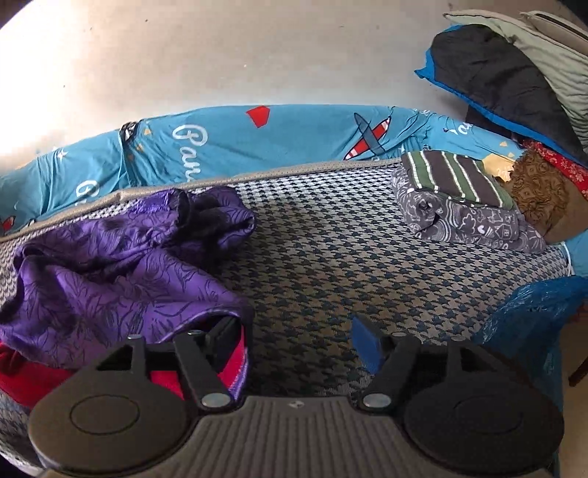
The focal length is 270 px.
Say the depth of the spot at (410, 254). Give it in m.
It's 0.393 m away.

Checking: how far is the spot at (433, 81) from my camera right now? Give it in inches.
About 22.7 in from the camera.

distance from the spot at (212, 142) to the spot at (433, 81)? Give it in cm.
Around 61.8 cm.

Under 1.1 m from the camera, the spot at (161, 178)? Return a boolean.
True

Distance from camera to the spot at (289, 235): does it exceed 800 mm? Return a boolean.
False

